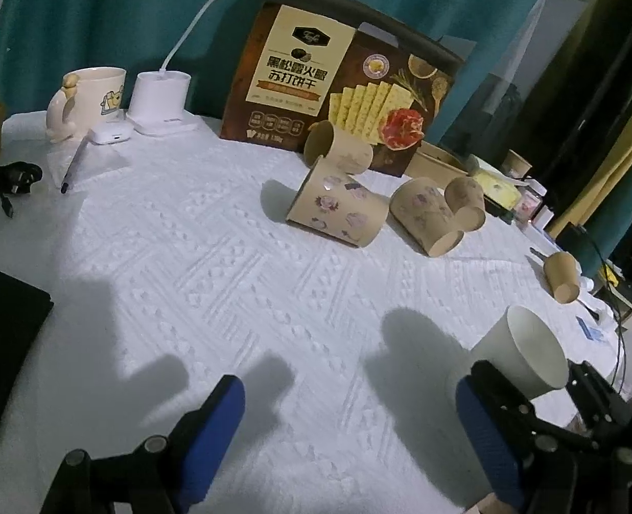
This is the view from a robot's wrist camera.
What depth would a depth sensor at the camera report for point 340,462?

Depth: 15.4 cm.

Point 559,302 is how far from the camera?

Roughly 43.5 cm from the viewpoint.

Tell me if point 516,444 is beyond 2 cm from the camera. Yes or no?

yes

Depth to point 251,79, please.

Approximately 38.1 cm.

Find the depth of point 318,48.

Roughly 36.7 cm from the viewpoint.

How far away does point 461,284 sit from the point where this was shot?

Approximately 35.3 cm.

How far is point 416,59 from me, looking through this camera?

Depth: 40.0 cm.

